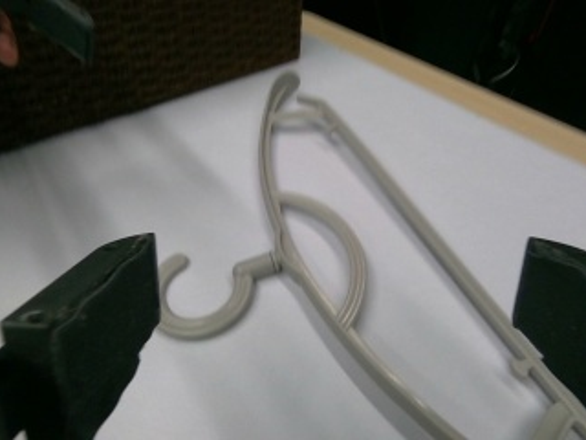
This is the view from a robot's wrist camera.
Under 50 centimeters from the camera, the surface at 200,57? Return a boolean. True
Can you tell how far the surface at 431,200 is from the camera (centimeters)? About 30.8 centimeters.
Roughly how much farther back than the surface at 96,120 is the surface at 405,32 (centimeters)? About 126.8 centimeters.
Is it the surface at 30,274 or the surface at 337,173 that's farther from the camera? The surface at 337,173.
